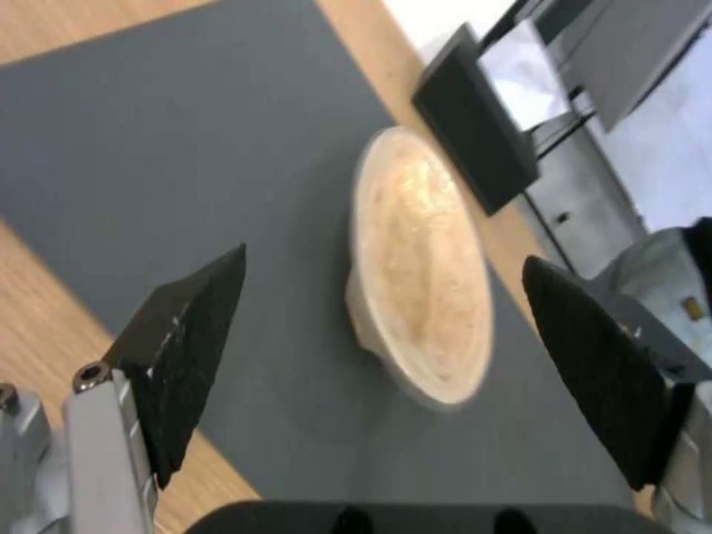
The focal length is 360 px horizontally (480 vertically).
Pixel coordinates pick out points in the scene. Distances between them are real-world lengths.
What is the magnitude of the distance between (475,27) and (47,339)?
0.65 m

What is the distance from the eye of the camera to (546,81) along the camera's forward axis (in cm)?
52.1

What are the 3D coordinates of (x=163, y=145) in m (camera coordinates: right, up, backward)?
(-0.129, 0.063, -0.242)

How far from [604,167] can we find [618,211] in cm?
29.2

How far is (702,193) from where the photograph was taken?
7.519 ft

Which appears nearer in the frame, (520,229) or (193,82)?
(193,82)

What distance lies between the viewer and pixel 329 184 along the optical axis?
13.48 inches

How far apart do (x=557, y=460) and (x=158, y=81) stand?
0.52m

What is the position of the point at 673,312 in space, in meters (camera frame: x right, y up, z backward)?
(0.911, -0.090, -1.016)

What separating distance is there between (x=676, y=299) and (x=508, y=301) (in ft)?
2.81

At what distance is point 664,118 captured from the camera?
2.19 metres

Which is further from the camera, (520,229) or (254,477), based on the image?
(520,229)

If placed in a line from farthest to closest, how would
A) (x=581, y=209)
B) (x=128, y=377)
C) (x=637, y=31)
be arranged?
(x=581, y=209), (x=637, y=31), (x=128, y=377)

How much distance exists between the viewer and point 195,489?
18.7cm

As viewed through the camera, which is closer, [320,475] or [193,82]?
[320,475]

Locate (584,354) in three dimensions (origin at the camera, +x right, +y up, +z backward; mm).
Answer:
(63, -17, -98)

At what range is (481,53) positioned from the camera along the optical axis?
0.56 meters

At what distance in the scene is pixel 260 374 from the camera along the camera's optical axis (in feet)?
0.76

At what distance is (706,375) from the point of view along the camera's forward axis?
0.244 feet

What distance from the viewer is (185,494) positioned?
18.4cm

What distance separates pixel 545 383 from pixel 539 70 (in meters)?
0.34

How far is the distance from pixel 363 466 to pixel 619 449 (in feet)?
0.63

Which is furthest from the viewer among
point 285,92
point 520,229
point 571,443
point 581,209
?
point 581,209
